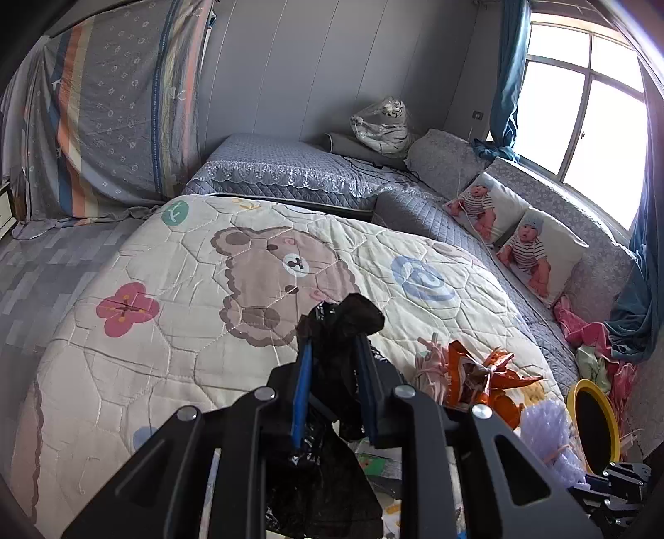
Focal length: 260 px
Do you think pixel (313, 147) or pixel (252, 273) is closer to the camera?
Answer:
Pixel (252, 273)
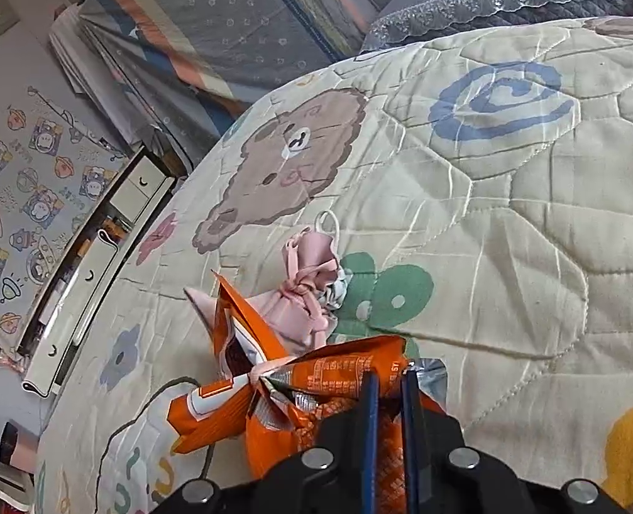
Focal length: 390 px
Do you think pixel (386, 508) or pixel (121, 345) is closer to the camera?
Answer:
Pixel (386, 508)
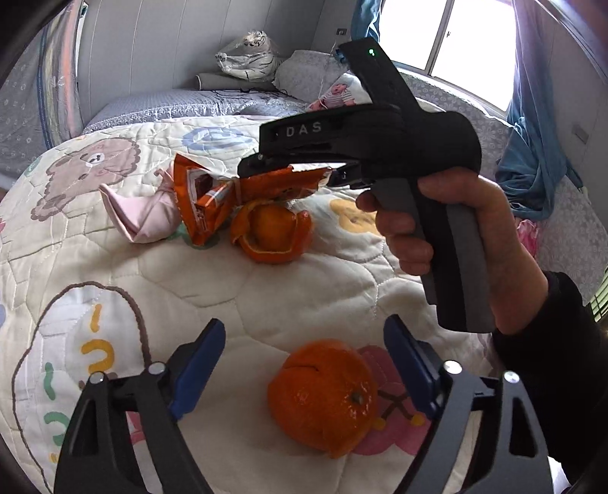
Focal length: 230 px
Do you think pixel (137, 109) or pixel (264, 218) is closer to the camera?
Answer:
Pixel (264, 218)
